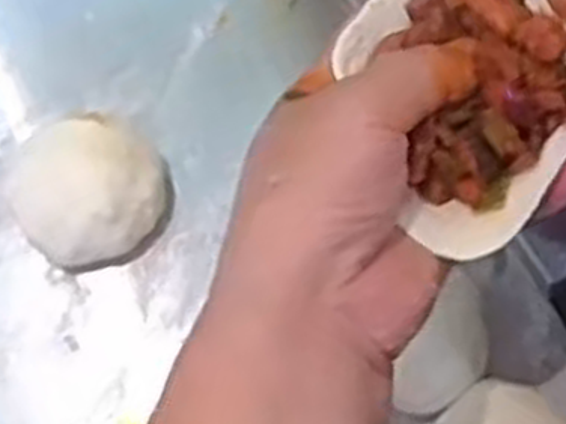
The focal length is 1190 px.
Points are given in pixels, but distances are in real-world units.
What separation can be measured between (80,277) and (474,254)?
280mm

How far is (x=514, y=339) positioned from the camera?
1.850 ft

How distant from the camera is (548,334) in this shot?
0.56m

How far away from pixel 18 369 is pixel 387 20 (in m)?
0.29

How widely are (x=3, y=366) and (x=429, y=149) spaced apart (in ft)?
0.99

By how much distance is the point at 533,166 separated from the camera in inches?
13.87

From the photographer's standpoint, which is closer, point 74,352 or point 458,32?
point 458,32

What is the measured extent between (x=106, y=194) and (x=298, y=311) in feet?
0.89

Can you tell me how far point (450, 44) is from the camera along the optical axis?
36.2cm

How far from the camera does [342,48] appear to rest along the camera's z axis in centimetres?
36.2

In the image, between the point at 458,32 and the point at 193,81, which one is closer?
the point at 458,32

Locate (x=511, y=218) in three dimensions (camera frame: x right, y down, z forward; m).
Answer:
(0.069, 0.002, 0.356)

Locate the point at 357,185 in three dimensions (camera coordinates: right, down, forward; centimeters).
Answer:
(2.0, -0.7, 32.2)

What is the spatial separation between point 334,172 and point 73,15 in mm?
361

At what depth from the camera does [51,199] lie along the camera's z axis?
57.0 cm

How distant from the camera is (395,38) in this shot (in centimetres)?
36.7

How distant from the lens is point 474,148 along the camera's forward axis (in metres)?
0.35

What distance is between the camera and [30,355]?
1.895 feet

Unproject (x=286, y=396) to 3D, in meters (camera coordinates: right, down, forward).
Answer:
(0.001, 0.047, 0.310)

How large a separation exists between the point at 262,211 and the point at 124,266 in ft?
0.91
